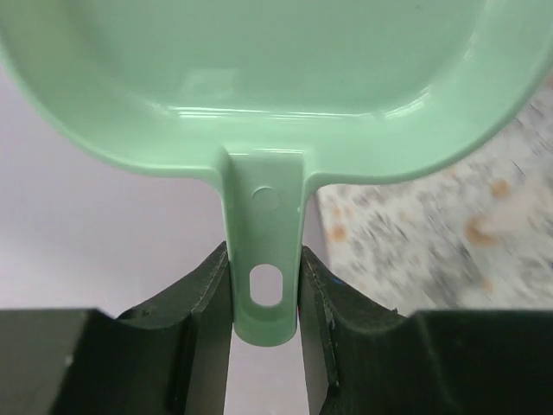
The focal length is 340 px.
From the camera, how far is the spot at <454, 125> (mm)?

109 millimetres

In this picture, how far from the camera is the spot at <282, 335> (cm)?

13.3 centimetres

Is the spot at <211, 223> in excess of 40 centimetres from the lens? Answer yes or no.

yes

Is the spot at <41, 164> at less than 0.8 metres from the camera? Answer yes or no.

yes

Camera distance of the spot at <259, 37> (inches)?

4.2 inches

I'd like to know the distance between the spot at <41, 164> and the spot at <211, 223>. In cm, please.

22.5 centimetres

